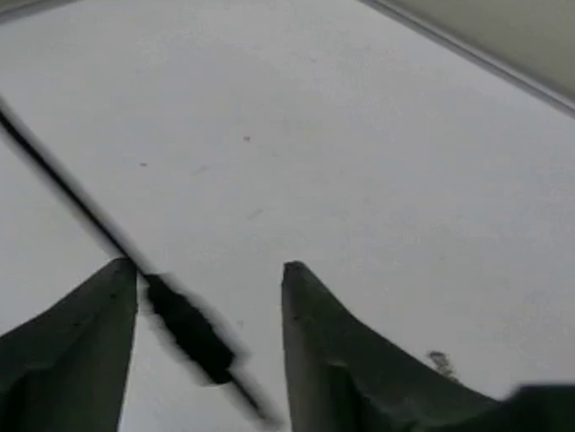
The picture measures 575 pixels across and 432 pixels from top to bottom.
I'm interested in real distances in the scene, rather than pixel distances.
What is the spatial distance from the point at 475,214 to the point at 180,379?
0.264 meters

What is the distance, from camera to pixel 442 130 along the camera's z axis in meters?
0.593

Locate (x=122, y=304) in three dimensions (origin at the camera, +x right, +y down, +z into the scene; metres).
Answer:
(-0.032, 0.017, 0.125)

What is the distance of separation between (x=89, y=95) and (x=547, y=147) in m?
0.411

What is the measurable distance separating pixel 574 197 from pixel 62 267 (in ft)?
1.324

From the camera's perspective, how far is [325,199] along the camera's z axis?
1.695ft

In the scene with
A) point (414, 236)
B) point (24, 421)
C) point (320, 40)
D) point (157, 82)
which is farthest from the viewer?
point (320, 40)

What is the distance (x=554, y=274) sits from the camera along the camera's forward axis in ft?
1.594

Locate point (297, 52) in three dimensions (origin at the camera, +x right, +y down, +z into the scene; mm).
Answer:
(9, -166, 663)

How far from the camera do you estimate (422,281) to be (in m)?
0.468

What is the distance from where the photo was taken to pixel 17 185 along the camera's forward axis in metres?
0.492

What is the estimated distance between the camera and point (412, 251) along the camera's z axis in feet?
1.600

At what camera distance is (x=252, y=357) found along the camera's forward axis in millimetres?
410

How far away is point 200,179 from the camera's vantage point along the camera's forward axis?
20.41 inches

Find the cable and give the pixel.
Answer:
[17,139]

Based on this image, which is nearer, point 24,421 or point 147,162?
point 24,421

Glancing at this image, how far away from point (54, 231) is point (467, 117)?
0.378 metres

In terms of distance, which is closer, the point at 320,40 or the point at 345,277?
the point at 345,277
